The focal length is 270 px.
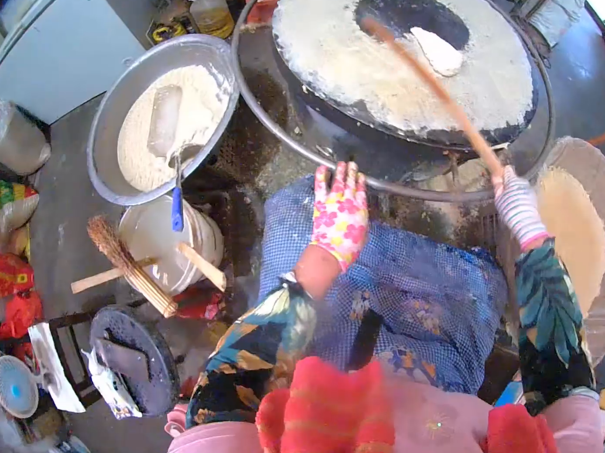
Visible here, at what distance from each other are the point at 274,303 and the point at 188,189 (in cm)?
65.7

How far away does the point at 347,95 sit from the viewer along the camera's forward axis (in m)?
0.41

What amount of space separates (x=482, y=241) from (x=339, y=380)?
0.89m

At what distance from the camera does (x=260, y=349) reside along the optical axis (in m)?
0.30

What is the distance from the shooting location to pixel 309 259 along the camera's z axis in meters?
0.36

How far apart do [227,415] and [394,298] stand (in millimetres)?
365

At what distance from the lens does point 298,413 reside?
0.16m

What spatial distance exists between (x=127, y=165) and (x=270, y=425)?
0.83 meters

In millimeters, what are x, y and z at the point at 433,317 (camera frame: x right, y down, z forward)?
(239, 171, 437)

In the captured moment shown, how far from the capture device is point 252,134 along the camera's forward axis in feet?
3.08

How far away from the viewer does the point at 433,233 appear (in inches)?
34.65

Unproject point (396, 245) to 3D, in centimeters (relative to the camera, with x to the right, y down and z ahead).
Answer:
(19.4, 3.9, 53.3)

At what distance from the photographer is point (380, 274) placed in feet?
1.59

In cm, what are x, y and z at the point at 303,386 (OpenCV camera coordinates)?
(-0.3, 12.8, 19.0)

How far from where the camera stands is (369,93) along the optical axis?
0.41 meters

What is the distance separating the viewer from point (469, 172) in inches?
35.06
